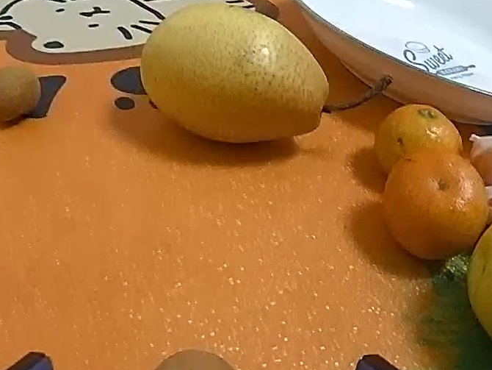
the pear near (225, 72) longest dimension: 0.082 m
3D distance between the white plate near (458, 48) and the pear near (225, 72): 0.233 m
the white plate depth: 0.349 m
